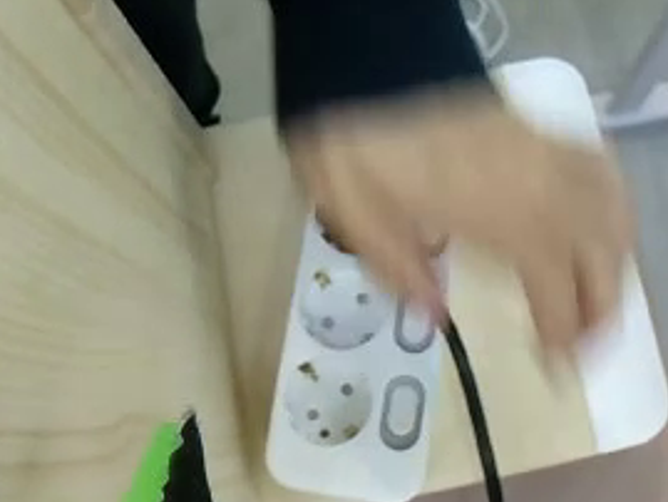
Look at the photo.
**What's the distance to the spot at pixel (x=401, y=431) from the camera position? A rough figure will do.**
38 cm.

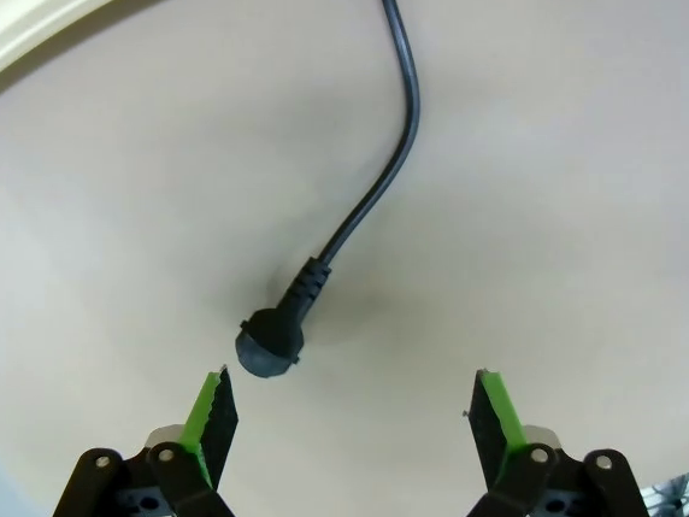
**What's the distance to the spot at pixel (x=516, y=260) from the camera position? A rough figure will do.**
22 cm.

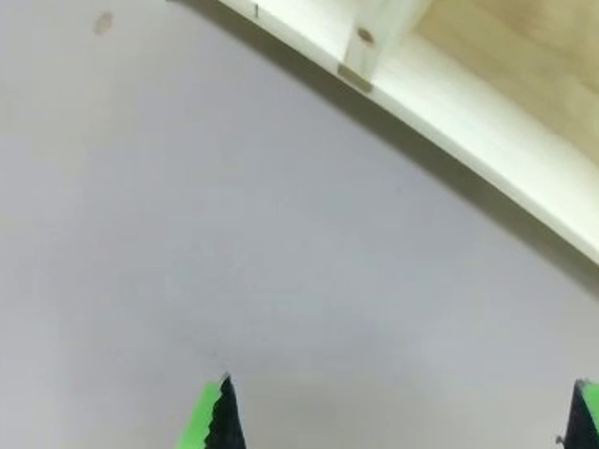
**What's the distance to the spot at pixel (x=355, y=328) from the camera position? A rough figure will do.**
34 cm.

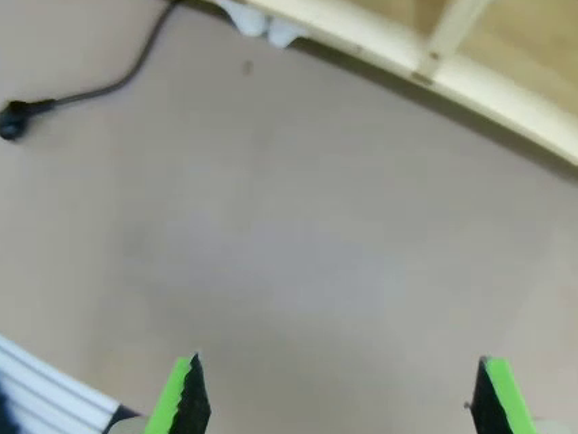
**What's the distance to the spot at pixel (x=166, y=410) from the camera position? A rough figure will do.**
11 cm.

